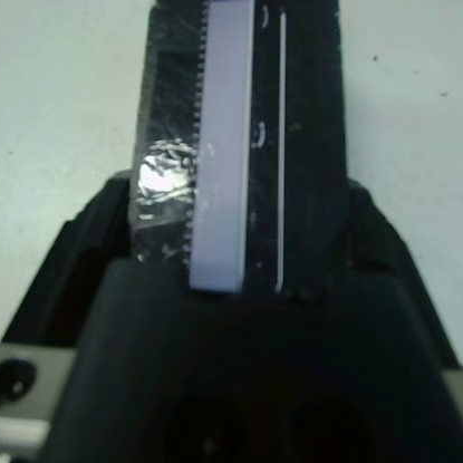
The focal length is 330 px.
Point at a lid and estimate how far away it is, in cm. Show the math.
Position in the image: (229, 161)
Edges: (138, 122), (343, 134)
Span in pixels = sqrt((343 - 138)^2 + (134 - 122)^2) = 205 px
True span: about 5.7 cm
Depth = focal length * true span / span in pixels = 330 * 5.7 / 205 = 9.2 cm
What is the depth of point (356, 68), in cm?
15.1
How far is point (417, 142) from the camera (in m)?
0.143
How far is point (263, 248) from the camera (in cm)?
8.2
